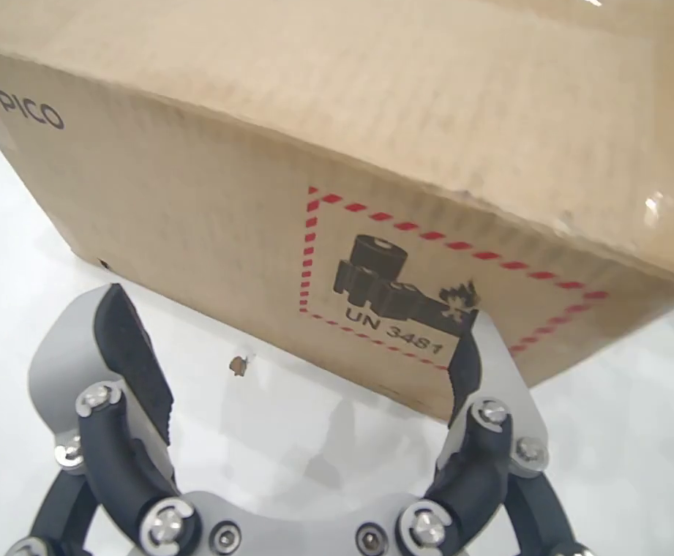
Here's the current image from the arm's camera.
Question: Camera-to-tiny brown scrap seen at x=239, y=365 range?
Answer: 221 mm.

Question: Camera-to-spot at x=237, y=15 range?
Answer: 119 mm.

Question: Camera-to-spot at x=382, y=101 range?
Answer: 108 mm.

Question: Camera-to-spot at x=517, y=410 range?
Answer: 89 mm.

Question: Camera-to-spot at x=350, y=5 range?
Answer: 126 mm.

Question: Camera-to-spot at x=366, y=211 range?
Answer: 109 mm.

